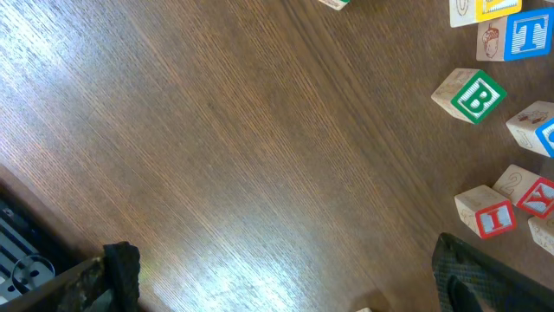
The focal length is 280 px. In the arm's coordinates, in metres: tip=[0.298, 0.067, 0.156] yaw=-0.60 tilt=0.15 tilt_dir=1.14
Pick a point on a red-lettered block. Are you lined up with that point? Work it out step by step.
Red-lettered block: at (522, 185)
Spot straight below the gripper: (281, 138)
Offset right in the image ≈ 0.208 m
Offset up in the image ≈ -0.032 m
Image right, in the arm's axes = (cos(yaw), sin(yaw)) = (cos(-0.60), sin(-0.60)) = (0.825, -0.565)
Image up, in the arm's axes = (-sin(yaw), cos(yaw)) = (0.565, 0.825)
Move = offset right × image right + offset up × image up = 0.208 × (0.825, -0.565) + (-0.032) × (0.565, 0.825) = (0.154, -0.144) m
Target = tip + move = (0.298, 0.067) + (0.154, -0.144) = (0.452, -0.077) m
Length of the move = √(0.154² + (-0.144)²) = 0.211 m
Lined up (within 0.02 m)? 0.211 ≥ 0.02, so no
